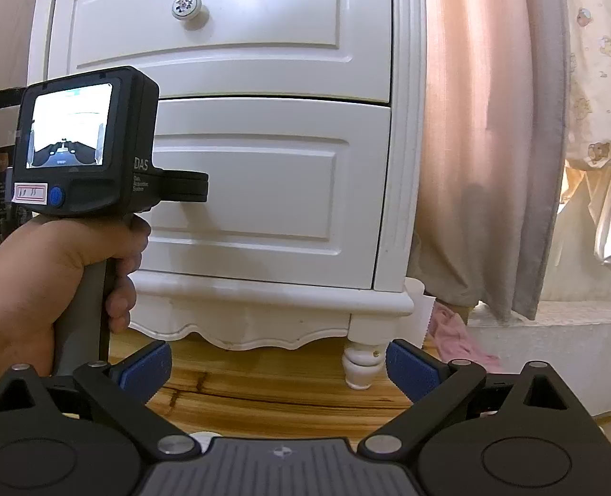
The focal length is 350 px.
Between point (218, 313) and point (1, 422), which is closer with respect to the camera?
point (1, 422)

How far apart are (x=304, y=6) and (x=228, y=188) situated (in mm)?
196

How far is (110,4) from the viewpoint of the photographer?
276 mm

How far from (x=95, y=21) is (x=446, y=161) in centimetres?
74.7

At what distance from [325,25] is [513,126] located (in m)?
0.632

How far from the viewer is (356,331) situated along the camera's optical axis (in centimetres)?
37.8

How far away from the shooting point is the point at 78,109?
130 millimetres

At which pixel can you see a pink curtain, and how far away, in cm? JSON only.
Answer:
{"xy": [483, 128], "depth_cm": 76.1}

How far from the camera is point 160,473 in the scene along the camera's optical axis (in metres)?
0.045

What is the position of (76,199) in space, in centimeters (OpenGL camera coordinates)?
(-10.4, 2.3, -13.6)

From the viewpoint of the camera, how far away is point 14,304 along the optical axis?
0.357ft

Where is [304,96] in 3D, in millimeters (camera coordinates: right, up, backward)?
(1, 143, -310)

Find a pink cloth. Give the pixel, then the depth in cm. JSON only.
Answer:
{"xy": [458, 327], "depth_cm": 69.6}

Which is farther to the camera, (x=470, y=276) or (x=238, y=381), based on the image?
(x=470, y=276)

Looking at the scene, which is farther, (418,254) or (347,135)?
(418,254)

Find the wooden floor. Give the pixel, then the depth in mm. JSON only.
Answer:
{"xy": [278, 389], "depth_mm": 406}

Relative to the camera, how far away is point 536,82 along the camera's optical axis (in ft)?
2.132

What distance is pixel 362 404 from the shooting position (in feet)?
1.291

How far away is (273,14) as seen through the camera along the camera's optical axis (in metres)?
0.283

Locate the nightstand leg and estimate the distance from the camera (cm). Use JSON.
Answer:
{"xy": [361, 360], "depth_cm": 39.4}

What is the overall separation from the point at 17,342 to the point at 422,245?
829 millimetres
